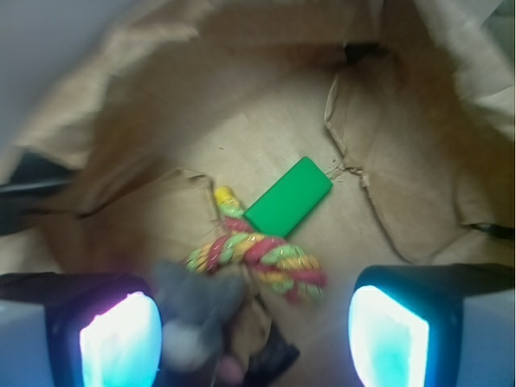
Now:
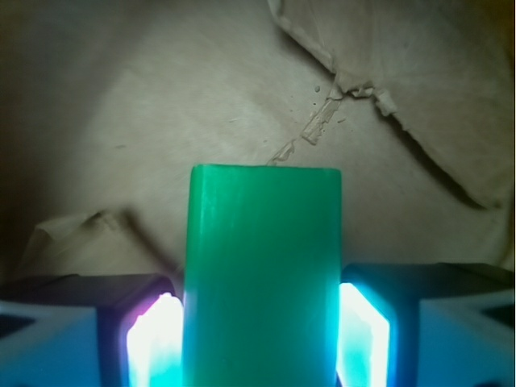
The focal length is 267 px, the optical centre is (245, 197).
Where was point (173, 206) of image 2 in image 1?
[235, 190]
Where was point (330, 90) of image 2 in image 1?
[340, 164]
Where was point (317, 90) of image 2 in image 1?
[333, 161]
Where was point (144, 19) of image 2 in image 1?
[261, 92]
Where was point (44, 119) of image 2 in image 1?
[192, 119]
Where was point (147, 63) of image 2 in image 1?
[253, 114]
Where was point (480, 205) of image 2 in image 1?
[402, 256]
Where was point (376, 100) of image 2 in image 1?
[361, 177]
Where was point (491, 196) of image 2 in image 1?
[409, 253]
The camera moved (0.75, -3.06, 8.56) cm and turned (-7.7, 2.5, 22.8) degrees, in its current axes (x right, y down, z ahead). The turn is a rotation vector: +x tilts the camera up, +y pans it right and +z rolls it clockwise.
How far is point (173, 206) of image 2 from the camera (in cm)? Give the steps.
Match in image 1: (235, 190)
Lens distortion: small
With the camera's turn undone = (235, 190) rotated by (7.7, -2.5, -22.8) degrees = (214, 161)
Shift in y = 161 - 206 = -45 px
Pixels from centre = 161 - 197 = -36 px
Depth = (focal length · move down - pixels from centre · move ahead) / shift = (267 · (-3.06) - (-36) · 8.56) / (-45) = (-817.02 - (-308.16)) / (-45) = -508.86 / (-45) = 11.3 cm
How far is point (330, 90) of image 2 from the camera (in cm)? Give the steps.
Match in image 1: (340, 164)
Lens distortion: small
With the camera's turn undone = (340, 164) rotated by (7.7, -2.5, -22.8) degrees = (303, 95)
Shift in x = 303 - 330 = -27 px
Pixels from centre = 303 - 245 = 58 px
Depth = (focal length · move right - pixels from centre · move ahead) / shift = (267 · 0.75 - 58 · 8.56) / (-27) = (200.25 - 496.48) / (-27) = -296.23 / (-27) = 11.0 cm
